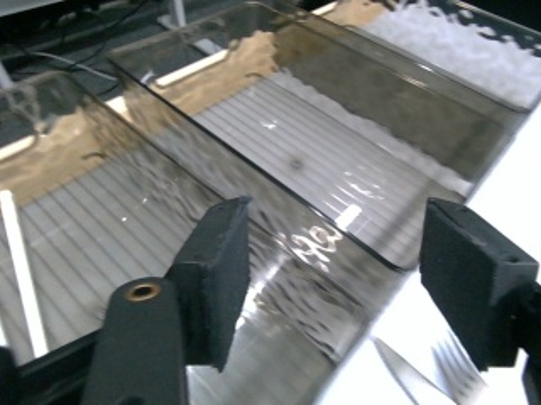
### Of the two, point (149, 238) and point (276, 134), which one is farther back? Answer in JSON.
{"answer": "point (276, 134)"}

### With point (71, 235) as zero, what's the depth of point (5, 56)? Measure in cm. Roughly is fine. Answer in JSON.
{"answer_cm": 127}

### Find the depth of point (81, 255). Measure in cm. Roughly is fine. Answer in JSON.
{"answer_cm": 26}

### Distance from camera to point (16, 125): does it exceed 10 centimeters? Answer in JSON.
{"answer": true}

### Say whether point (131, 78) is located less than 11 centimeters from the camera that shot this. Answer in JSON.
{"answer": false}

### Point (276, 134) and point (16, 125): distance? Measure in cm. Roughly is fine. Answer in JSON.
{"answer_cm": 19}

